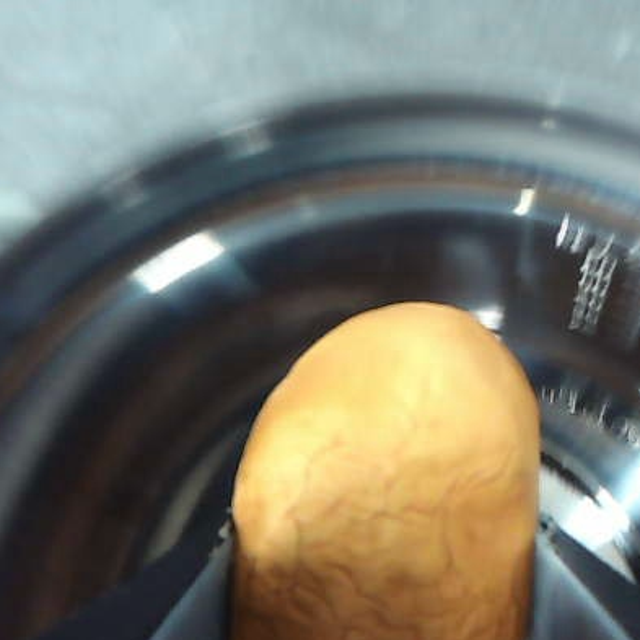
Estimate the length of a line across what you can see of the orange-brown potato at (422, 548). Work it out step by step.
Physical size ≈ 4.8 cm
Edges: (232, 530), (534, 560)
Apparent size = √((534 - 232)² + (560 - 530)²) = 303 px
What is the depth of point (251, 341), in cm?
19.4
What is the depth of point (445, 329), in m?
0.119
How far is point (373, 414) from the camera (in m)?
0.107
